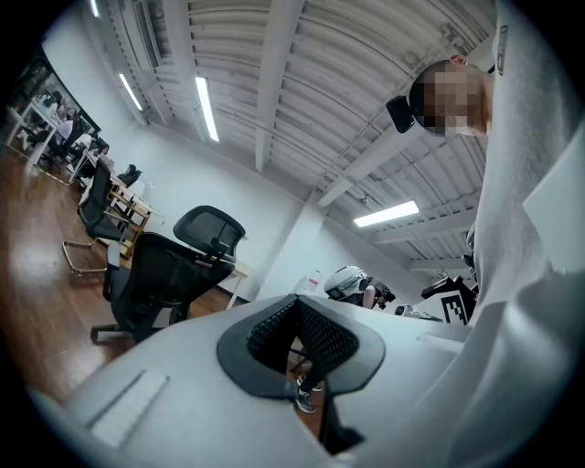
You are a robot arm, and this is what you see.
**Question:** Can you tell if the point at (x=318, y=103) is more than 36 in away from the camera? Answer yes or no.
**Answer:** Yes.

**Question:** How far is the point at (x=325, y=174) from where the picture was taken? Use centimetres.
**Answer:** 251.8 cm.

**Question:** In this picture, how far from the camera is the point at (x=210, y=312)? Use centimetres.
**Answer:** 157.9 cm.

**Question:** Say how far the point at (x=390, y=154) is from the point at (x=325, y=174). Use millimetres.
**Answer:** 1383 mm.

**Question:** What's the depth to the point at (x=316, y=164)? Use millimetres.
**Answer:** 2451 mm.

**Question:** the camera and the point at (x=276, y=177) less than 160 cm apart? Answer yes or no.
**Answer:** No.

